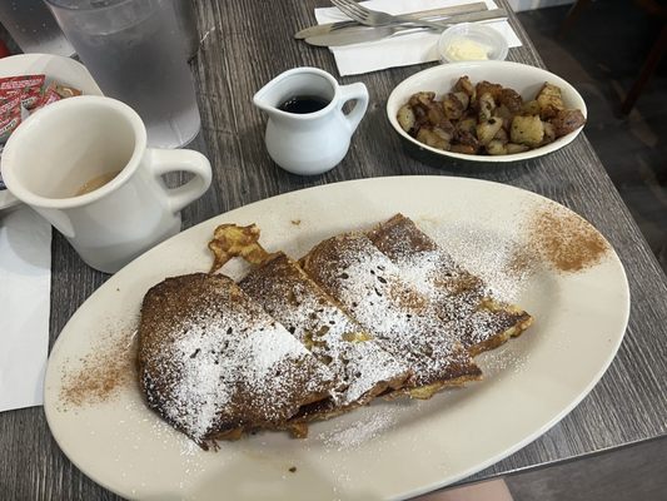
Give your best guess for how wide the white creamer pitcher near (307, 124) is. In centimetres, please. 7.9
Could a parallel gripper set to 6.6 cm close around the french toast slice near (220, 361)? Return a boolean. false
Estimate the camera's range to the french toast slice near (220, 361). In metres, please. 0.495
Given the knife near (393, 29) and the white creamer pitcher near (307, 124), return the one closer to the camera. white creamer pitcher
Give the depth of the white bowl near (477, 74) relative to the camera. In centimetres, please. 62.8
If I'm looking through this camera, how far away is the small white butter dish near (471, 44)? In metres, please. 0.668
